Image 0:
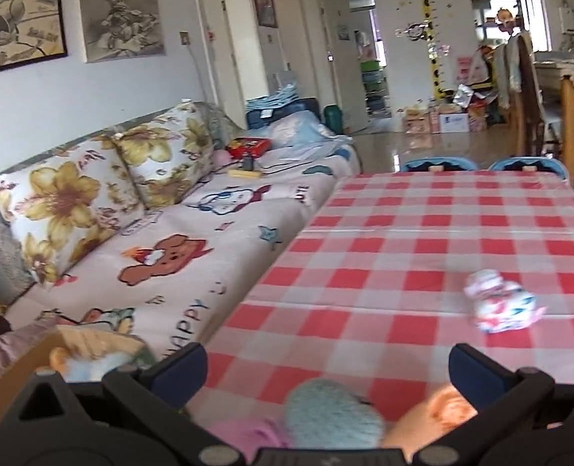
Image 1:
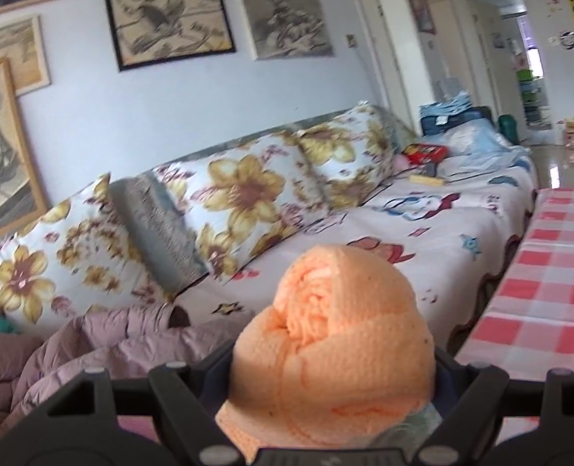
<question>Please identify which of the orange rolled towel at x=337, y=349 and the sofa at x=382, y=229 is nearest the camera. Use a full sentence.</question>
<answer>Comparing the orange rolled towel at x=337, y=349 and the sofa at x=382, y=229, the smaller distance from the camera belongs to the orange rolled towel.</answer>
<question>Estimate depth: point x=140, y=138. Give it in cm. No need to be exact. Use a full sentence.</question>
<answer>The z-distance from the camera to point x=140, y=138 is 116 cm.</answer>
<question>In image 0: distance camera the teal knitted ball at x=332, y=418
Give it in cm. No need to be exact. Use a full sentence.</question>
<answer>The distance between the lens and the teal knitted ball at x=332, y=418 is 23 cm.</answer>
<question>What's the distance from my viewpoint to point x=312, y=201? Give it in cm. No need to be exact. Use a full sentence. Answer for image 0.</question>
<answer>The distance from the camera to point x=312, y=201 is 123 cm.</answer>
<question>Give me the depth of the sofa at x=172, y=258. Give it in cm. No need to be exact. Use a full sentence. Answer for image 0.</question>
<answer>Relative to the camera, the sofa at x=172, y=258 sits at a depth of 97 cm.</answer>
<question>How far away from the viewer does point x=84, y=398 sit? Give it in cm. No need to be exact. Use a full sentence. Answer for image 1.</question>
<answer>Point x=84, y=398 lies at roughly 7 cm from the camera.</answer>
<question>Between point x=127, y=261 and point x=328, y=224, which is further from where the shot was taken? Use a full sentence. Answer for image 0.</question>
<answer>Of the pair point x=328, y=224 and point x=127, y=261, the one farther out is point x=127, y=261.</answer>
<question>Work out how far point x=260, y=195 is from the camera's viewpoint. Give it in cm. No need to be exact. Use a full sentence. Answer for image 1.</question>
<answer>The camera is separated from point x=260, y=195 by 109 cm.</answer>
